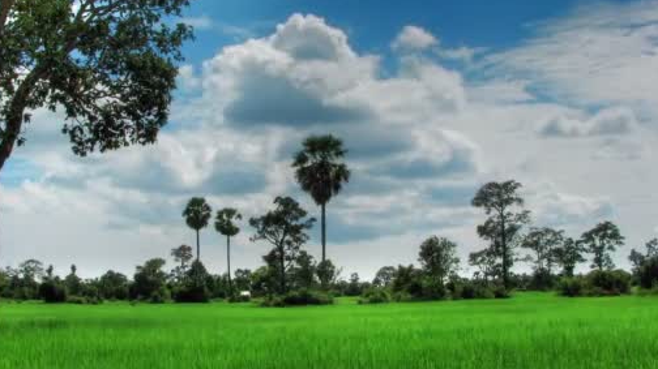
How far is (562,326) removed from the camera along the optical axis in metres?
17.6

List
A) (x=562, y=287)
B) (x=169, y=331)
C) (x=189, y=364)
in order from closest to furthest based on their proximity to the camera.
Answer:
1. (x=189, y=364)
2. (x=169, y=331)
3. (x=562, y=287)

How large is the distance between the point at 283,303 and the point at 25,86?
4609 cm

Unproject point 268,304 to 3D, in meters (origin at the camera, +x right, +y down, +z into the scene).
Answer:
(-6.25, 12.36, 65.15)

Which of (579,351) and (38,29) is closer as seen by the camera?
(579,351)

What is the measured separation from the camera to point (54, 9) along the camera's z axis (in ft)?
71.2

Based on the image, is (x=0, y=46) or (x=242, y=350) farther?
(x=0, y=46)

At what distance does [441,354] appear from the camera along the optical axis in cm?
1033

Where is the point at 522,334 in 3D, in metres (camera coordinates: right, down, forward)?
(4.38, 3.40, 14.52)

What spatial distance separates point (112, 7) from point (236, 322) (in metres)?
13.5

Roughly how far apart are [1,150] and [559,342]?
18.8m

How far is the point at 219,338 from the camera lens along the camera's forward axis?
1524 cm

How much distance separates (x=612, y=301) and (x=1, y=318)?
133 ft

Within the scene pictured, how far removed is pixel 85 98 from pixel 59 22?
123 inches

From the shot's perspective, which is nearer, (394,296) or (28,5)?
(28,5)

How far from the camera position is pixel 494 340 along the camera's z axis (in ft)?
41.5

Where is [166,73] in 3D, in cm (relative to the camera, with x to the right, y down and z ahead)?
(-617, -421, 2407)

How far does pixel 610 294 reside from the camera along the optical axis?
68.9 meters

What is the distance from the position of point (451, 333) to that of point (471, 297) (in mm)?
55877

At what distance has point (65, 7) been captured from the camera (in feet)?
71.7

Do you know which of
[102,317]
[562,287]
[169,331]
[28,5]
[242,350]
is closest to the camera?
[242,350]

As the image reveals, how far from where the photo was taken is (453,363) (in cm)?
894

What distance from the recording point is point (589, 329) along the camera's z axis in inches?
631
